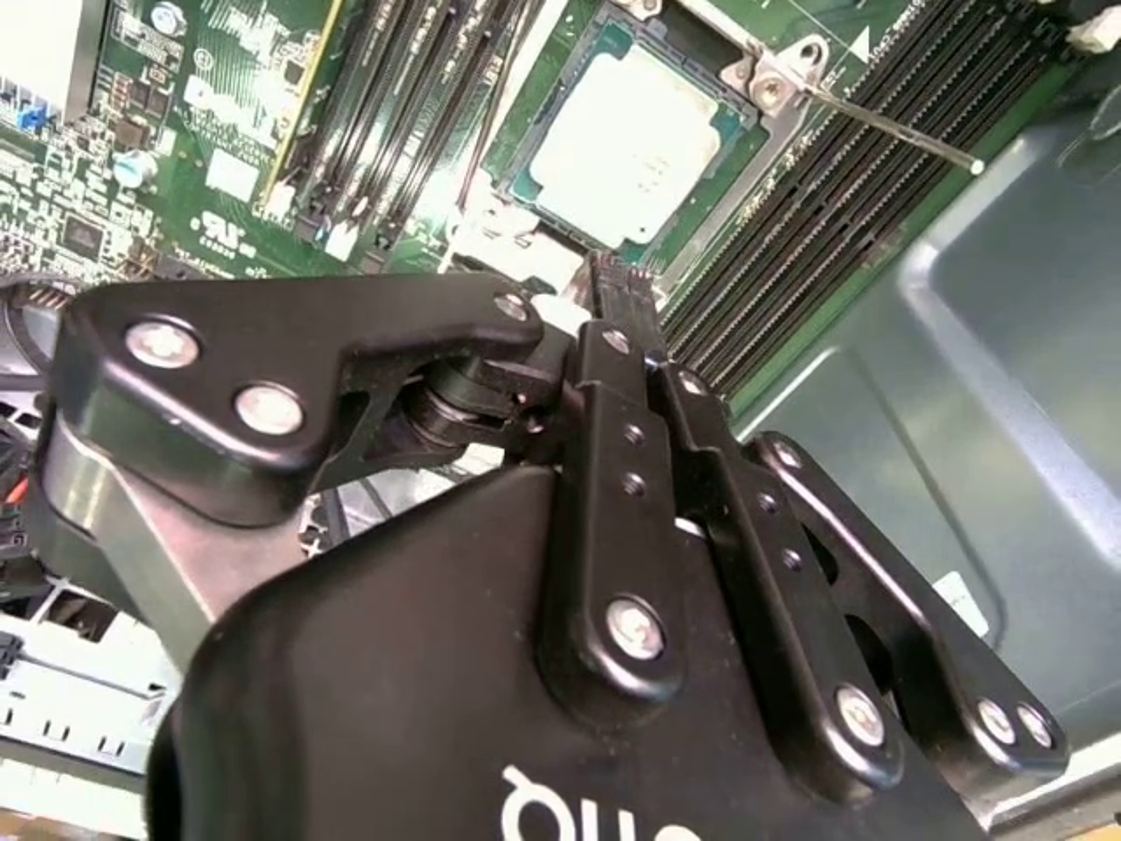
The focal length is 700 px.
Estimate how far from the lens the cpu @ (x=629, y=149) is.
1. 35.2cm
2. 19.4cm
2
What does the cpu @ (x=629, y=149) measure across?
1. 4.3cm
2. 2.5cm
1
